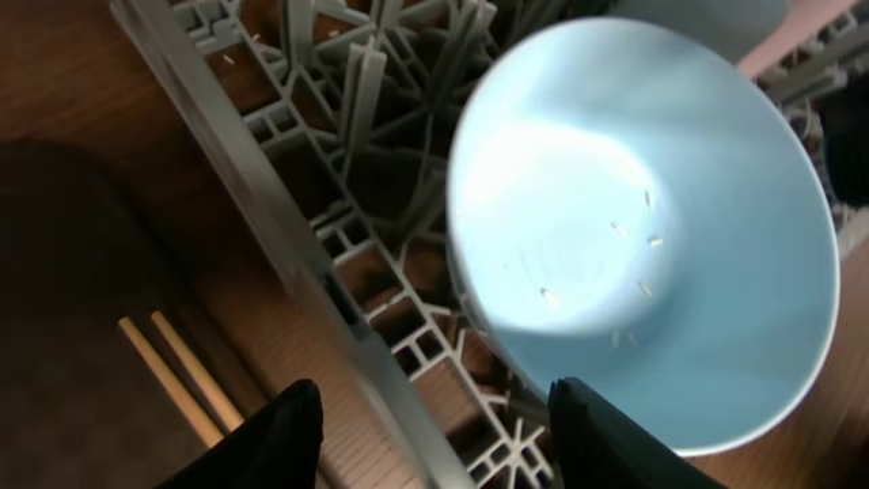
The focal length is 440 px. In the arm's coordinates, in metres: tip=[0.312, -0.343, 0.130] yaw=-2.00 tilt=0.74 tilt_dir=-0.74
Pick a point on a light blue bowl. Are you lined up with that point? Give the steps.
Light blue bowl: pixel (644, 238)
Going straight down, the gripper lands at: (400, 388)
Error right in the image ~ 0.088 m
Error up in the image ~ 0.051 m
Image right, in the arm's axes = (cos(yaw), sin(yaw)) = (cos(-2.00), sin(-2.00)) = (-0.416, -0.909)
Image up, in the arm's axes = (-sin(yaw), cos(yaw)) = (0.909, -0.416)
Move = error right * image right + error up * image up = 0.088 * (-0.416, -0.909) + 0.051 * (0.909, -0.416) = (0.010, -0.101) m
Goal = tip + move = (0.312, -0.343) + (0.010, -0.101) = (0.322, -0.444) m
Length of the move = sqrt(0.010**2 + (-0.101)**2) = 0.101 m
Lined up (within 0.02 m)? 0.101 >= 0.02, so no
